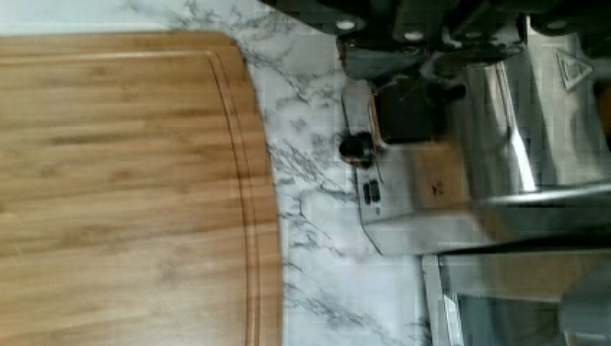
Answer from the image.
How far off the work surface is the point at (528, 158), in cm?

17.8

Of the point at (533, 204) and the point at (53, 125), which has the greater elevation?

point at (533, 204)

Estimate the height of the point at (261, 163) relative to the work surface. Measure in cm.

1.8

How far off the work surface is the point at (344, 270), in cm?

0.0

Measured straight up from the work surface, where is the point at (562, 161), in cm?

18.3

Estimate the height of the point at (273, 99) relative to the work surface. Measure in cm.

0.0

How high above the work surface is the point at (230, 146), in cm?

1.8

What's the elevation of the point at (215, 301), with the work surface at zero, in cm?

1.9

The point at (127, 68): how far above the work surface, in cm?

1.9

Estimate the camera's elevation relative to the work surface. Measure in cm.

35.3

